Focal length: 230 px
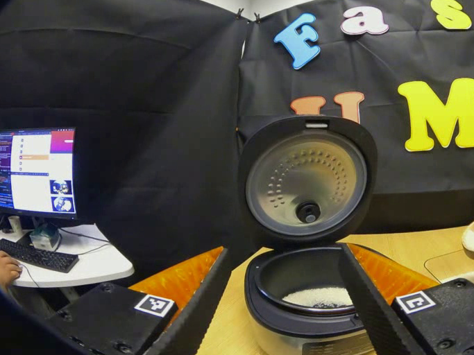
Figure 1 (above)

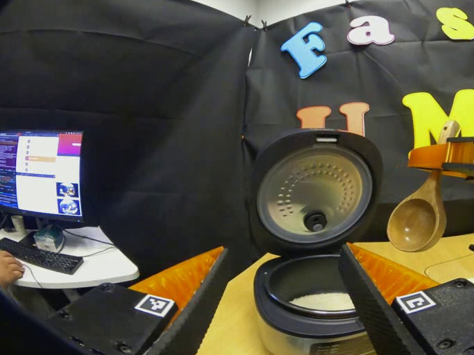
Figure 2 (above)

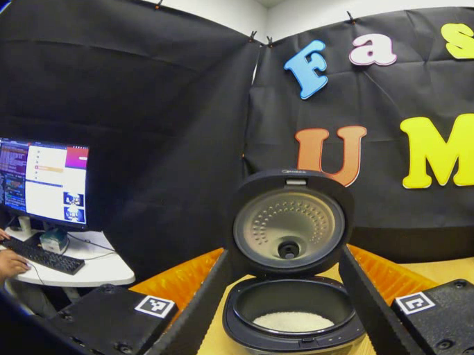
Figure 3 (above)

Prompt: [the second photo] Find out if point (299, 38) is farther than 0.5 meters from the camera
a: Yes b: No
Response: a

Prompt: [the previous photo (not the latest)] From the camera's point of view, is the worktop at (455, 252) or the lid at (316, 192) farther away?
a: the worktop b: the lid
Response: a

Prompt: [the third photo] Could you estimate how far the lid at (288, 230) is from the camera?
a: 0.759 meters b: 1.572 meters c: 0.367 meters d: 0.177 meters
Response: c

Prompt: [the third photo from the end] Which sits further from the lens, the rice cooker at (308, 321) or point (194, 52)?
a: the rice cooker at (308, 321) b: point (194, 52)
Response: b

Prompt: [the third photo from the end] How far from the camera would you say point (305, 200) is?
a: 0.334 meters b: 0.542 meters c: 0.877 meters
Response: a

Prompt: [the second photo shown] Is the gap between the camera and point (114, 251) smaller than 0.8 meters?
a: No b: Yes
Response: b

